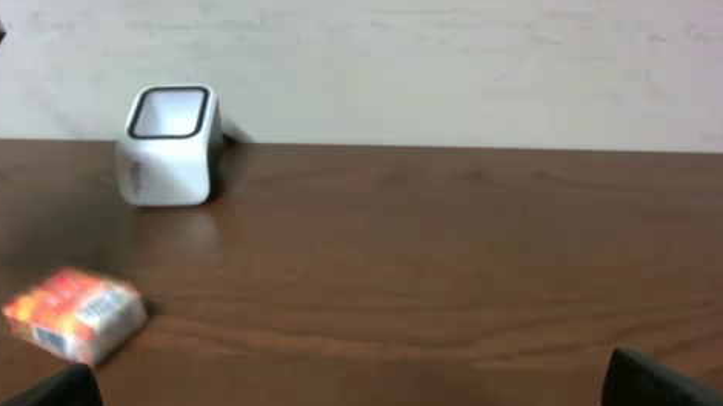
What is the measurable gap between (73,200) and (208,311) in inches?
9.50

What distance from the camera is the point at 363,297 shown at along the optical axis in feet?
1.20

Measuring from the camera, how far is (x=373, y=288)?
0.37 m

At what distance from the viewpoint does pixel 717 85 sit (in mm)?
552

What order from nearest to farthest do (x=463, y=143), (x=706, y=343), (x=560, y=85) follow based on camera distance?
(x=706, y=343), (x=560, y=85), (x=463, y=143)

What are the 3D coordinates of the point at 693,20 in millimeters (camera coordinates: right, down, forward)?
(335, -184, 521)

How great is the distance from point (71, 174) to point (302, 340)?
1.232ft

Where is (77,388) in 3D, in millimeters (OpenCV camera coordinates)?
(-49, 32, 83)

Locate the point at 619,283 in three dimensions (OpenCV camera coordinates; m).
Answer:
(0.194, 0.061, 0.380)

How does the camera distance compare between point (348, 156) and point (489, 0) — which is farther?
point (348, 156)

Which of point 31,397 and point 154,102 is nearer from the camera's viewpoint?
point 31,397

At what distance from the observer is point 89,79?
588 millimetres

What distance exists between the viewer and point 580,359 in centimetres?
31.5

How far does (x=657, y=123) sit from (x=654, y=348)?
1.129 ft

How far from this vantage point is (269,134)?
23.99 inches

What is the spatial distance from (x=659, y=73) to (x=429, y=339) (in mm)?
419

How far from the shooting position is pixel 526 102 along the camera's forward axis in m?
0.57

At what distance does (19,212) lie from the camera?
1.534ft

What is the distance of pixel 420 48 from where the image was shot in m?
0.55

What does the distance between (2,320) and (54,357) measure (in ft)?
0.22

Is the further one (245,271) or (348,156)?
(348,156)

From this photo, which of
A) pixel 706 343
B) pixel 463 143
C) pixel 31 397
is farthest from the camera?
pixel 463 143

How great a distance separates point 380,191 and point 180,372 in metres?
0.27
